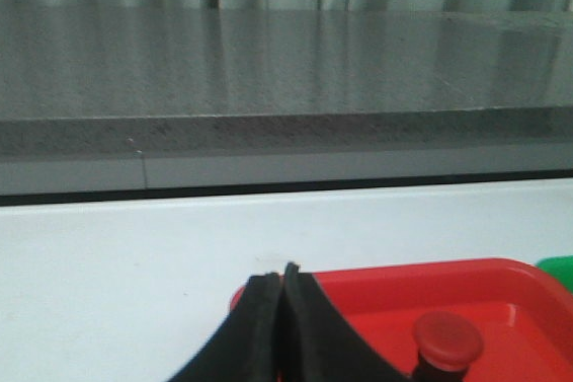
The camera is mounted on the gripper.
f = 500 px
### the red button, width
Give it in cm. Roughly is fine.
4

